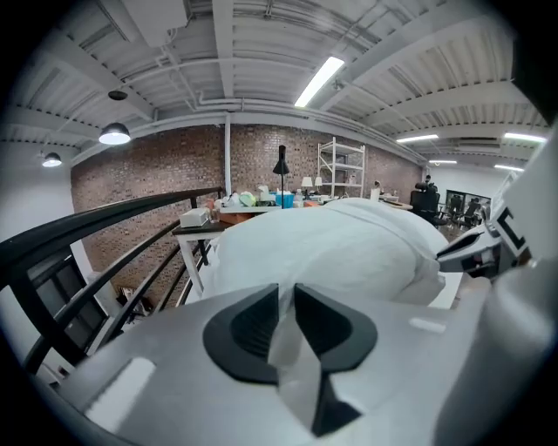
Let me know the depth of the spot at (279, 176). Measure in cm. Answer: Looks like 293.9 centimetres.
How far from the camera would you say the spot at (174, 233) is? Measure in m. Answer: About 0.681 metres from the camera.
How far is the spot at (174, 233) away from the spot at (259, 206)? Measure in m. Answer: Close to 0.566 metres.
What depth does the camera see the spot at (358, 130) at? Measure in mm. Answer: Around 2829 millimetres.
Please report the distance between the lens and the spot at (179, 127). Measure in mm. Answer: It's 2066 millimetres away.
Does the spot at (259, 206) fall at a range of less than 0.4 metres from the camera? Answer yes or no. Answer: no
